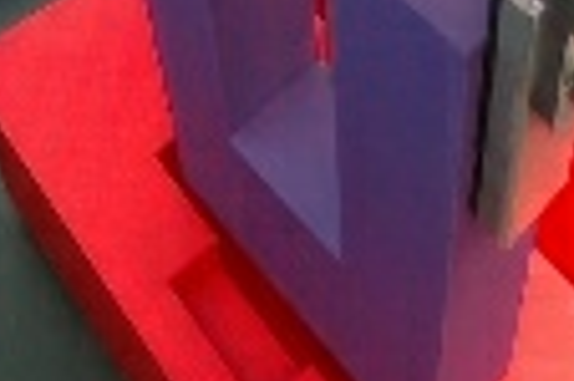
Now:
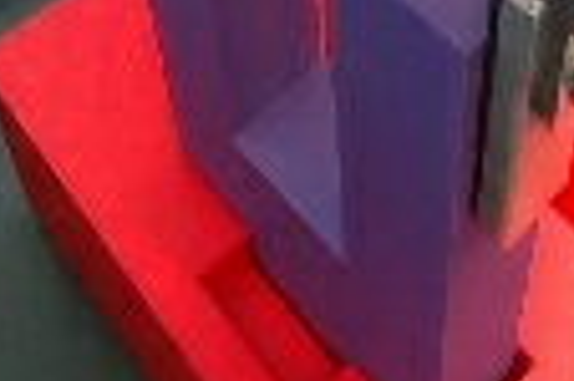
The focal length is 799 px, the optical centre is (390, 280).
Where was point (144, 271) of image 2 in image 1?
[117, 274]
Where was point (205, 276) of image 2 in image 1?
[174, 279]
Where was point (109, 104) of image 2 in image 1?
[87, 111]
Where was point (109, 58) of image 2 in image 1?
[88, 67]
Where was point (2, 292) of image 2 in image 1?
out of view
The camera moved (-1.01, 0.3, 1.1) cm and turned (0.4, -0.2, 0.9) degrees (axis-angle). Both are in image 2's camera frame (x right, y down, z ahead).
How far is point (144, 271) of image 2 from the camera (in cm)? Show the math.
In image 1: (117, 274)
Lens distortion: small
Without the rotation = (117, 274) rotated by (-0.4, 0.2, -0.9) degrees = (120, 284)
Shift in x = 120 - 144 = -24 px
Pixels from centre = 120 - 390 = -270 px
Depth = (focal length · move right - pixels from centre · move ahead) / shift = (799 · (-1.01) - (-270) · 1.1) / (-24) = (-806.99 - (-297)) / (-24) = -509.99 / (-24) = 21.2 cm
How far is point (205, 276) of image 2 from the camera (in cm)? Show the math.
In image 1: (174, 279)
Lens distortion: small
Without the rotation = (174, 279) rotated by (-0.4, 0.2, -0.9) degrees = (177, 288)
Shift in x = 177 - 205 = -28 px
Pixels from centre = 177 - 390 = -213 px
Depth = (focal length · move right - pixels from centre · move ahead) / shift = (799 · (-1.01) - (-213) · 1.1) / (-28) = (-806.99 - (-234.3)) / (-28) = -572.69 / (-28) = 20.5 cm
